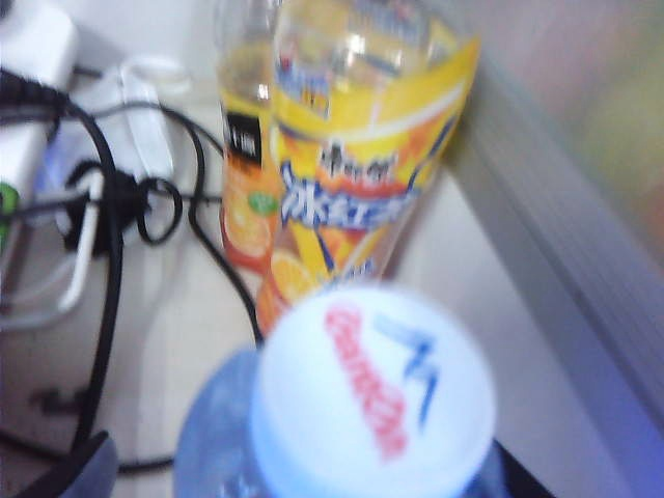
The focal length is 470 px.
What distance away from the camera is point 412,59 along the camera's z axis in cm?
14.0

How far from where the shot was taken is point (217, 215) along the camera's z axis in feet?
1.066

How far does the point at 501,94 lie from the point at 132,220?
0.219 m

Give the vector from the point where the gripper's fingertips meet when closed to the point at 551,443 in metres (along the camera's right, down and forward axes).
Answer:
(0.070, 0.019, 0.041)

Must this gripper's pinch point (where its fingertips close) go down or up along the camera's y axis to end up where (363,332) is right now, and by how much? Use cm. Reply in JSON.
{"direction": "up", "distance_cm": 2.5}

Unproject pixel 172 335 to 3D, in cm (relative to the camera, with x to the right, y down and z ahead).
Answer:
(-9.1, 4.9, 26.1)

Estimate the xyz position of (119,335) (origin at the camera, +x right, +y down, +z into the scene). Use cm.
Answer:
(-11.8, 4.8, 25.6)

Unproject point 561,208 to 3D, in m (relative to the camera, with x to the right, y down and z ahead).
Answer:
(0.065, -0.011, 0.137)

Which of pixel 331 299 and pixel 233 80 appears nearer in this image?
pixel 331 299

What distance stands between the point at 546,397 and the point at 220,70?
0.193m

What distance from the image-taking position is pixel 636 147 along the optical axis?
12.5 centimetres

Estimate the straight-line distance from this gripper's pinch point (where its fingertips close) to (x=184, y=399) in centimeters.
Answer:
16.2

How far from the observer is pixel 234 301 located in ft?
0.930

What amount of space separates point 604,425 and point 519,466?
51 mm

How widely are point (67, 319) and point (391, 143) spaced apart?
8.23 inches

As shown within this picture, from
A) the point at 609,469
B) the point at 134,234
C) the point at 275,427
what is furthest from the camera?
the point at 134,234

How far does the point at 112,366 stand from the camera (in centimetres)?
24.3

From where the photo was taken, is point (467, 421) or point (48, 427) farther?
point (48, 427)

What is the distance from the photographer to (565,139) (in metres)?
0.144

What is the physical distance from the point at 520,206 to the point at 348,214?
5.8 cm

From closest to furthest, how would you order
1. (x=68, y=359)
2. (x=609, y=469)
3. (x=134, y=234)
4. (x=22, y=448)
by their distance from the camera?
1. (x=609, y=469)
2. (x=22, y=448)
3. (x=68, y=359)
4. (x=134, y=234)

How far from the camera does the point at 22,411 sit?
22.0 centimetres

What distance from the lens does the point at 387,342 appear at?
68 mm

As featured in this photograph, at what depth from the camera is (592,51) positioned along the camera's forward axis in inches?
5.45

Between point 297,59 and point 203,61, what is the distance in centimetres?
31.2

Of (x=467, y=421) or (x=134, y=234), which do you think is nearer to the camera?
(x=467, y=421)

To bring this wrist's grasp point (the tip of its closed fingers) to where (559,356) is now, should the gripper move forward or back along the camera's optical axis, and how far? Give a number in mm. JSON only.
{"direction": "forward", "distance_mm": 37}
